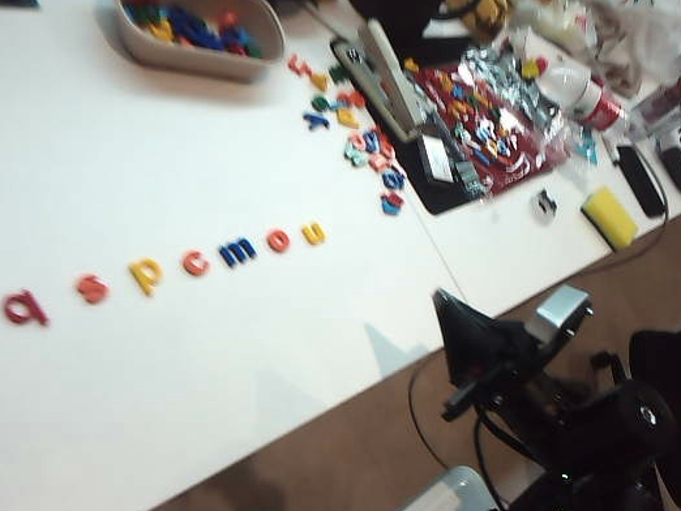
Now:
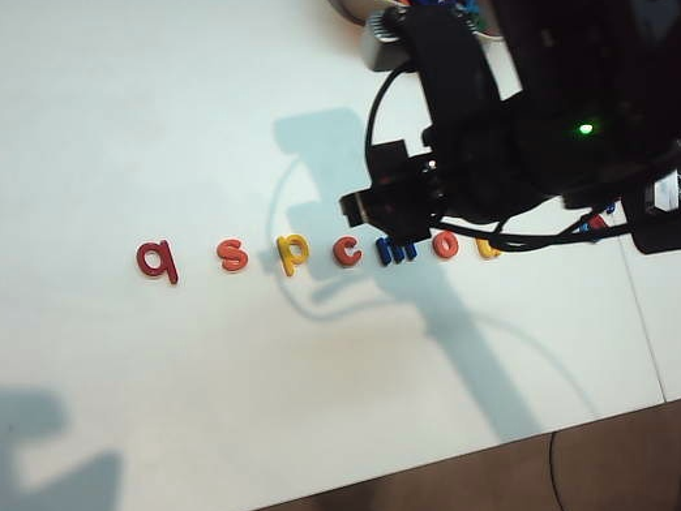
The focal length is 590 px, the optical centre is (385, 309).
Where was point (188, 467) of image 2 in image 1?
[107, 477]
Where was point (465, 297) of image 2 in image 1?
[305, 280]
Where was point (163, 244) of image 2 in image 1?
[25, 293]
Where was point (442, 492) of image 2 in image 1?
[328, 473]
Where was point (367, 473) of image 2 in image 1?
[264, 441]
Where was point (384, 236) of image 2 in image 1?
[224, 244]
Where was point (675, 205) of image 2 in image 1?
[448, 173]
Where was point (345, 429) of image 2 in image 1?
[235, 411]
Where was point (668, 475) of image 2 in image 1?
hidden
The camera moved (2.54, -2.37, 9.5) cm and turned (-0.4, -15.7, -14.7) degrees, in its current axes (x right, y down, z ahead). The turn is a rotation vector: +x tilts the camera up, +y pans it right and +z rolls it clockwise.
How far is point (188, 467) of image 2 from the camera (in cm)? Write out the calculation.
In image 1: (107, 477)
Lens distortion: small
Without the rotation = (107, 477) rotated by (0.4, 15.7, 14.7) degrees = (256, 408)
Shift in x = 256 - 188 = 68 px
Pixels from centre = 256 - 385 = -129 px
Depth = (focal length * move right - pixels from centre * move ahead) / shift = (590 * 2.54 - (-129) * 9.5) / 68 = (1498.6 - (-1225.5)) / 68 = 2724.1 / 68 = 40.1 cm
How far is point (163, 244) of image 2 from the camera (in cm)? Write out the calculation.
In image 1: (25, 293)
Lens distortion: small
Without the rotation = (25, 293) rotated by (0.4, 15.7, 14.7) degrees = (232, 229)
Shift in x = 232 - 163 = 69 px
Pixels from centre = 232 - 385 = -153 px
Depth = (focal length * move right - pixels from centre * move ahead) / shift = (590 * 2.54 - (-153) * 9.5) / 69 = (1498.6 - (-1453.5)) / 69 = 2952.1 / 69 = 42.8 cm
